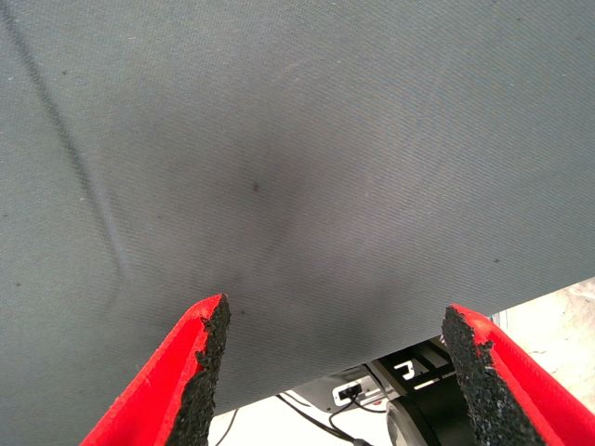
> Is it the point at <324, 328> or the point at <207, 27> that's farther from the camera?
the point at <324, 328>
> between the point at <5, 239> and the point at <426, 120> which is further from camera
the point at <426, 120>
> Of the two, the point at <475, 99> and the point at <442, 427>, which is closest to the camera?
the point at <475, 99>
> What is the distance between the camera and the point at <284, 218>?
~0.124 metres
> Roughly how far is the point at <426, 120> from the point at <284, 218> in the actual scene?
~0.060 metres
